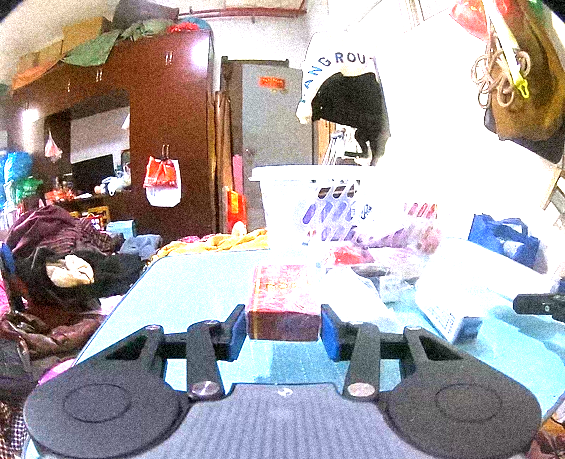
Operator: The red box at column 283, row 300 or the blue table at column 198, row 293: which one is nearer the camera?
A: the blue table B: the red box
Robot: B
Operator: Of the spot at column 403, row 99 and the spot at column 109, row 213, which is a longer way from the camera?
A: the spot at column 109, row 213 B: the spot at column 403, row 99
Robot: A
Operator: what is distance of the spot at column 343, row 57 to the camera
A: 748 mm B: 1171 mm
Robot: B
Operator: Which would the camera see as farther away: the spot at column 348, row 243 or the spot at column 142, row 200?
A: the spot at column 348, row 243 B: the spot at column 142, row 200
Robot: B
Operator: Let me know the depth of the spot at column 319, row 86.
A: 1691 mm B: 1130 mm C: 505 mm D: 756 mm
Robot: B
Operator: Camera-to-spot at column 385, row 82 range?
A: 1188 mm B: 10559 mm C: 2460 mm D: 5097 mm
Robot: A
